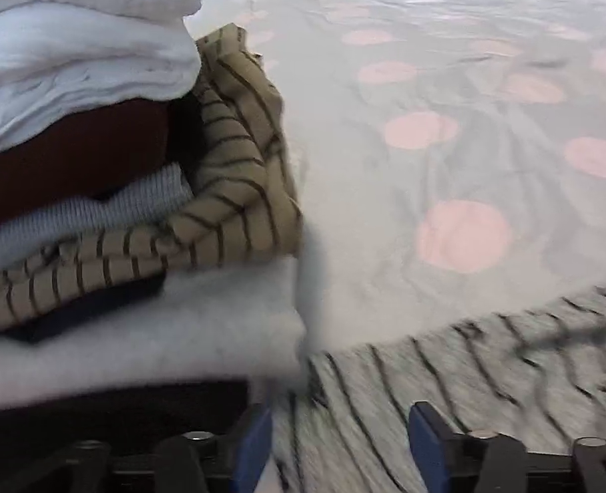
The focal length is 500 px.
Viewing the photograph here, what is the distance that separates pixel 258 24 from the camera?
79.2cm

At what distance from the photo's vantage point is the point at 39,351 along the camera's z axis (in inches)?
7.50

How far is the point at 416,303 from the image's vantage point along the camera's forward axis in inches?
11.86

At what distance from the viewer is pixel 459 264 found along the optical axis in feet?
1.05

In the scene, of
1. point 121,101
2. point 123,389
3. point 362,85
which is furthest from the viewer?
point 362,85

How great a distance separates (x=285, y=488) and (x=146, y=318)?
10.6cm

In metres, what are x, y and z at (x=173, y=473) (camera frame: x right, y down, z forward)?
(-0.024, 0.040, 0.080)

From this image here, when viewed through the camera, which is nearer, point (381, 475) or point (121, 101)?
point (121, 101)

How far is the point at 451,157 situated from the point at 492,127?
2.97 inches

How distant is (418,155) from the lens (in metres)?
0.42

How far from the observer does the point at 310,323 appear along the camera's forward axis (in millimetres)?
302

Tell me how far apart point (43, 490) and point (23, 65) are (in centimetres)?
12.0

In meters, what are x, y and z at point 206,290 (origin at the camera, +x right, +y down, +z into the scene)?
(-0.041, 0.019, 0.211)

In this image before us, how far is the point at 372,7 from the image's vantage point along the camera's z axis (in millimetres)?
802

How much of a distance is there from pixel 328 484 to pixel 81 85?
0.19 metres

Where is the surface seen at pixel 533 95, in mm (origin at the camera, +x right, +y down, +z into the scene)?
(250, -173, 494)

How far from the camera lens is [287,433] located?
0.750ft

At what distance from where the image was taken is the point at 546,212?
0.35 meters

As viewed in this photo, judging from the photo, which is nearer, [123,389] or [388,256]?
[123,389]

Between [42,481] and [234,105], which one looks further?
[234,105]

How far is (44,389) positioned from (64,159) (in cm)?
10.0

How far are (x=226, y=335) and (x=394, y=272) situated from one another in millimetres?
151

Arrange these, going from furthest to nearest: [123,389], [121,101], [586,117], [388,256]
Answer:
[586,117], [388,256], [123,389], [121,101]
